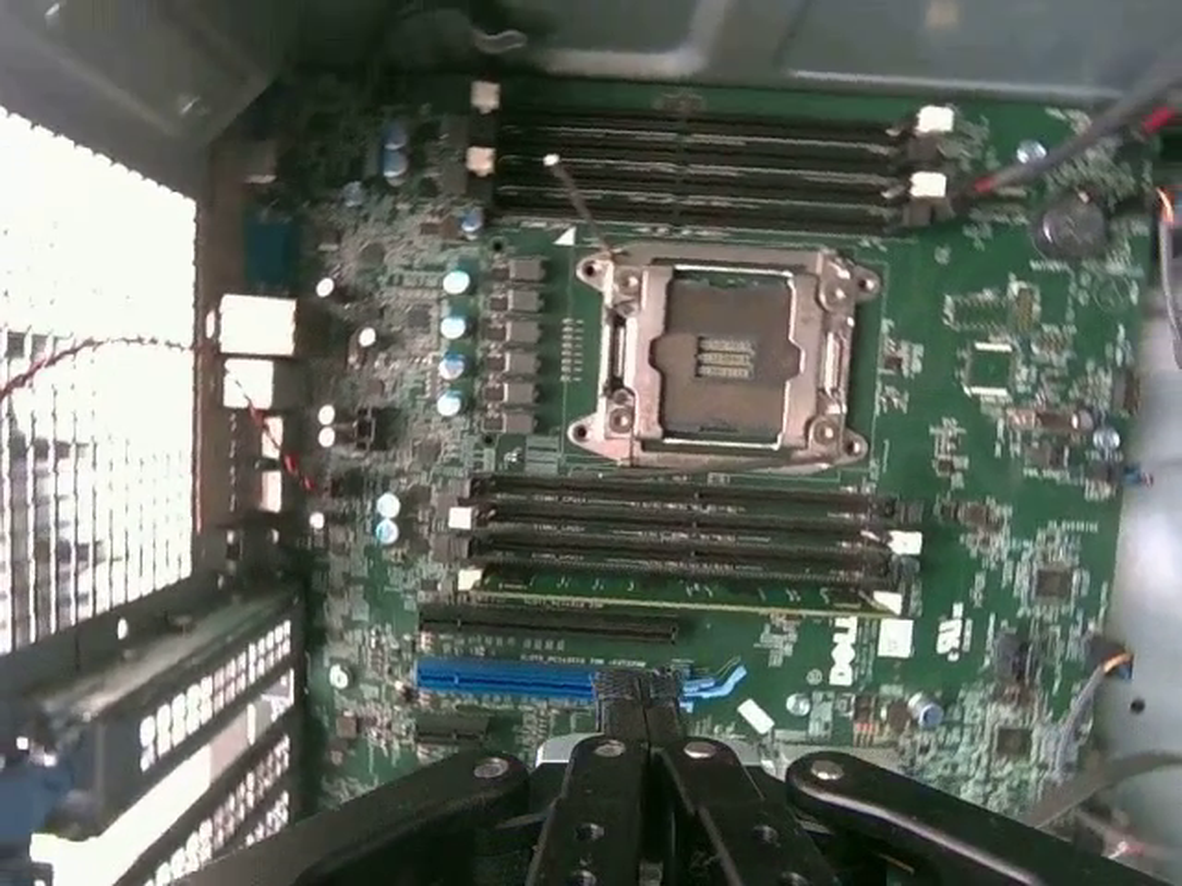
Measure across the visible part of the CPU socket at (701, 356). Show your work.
Physical size ~ 8.4 cm
Edges: (602, 352), (848, 363)
Size in pixels = sqrt((848 - 602)**2 + (363 - 352)**2) = 246 px
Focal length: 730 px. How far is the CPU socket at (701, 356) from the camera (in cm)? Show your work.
Distance = focal length * physical size / size in pixels = 730 * 8.4 / 246 = 24.9 cm
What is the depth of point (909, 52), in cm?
22.1
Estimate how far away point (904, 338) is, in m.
0.250
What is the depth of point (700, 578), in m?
0.257
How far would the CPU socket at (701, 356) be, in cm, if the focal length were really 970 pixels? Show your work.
Distance = focal length * physical size / size in pixels = 970 * 8.4 / 246 = 33.1 cm
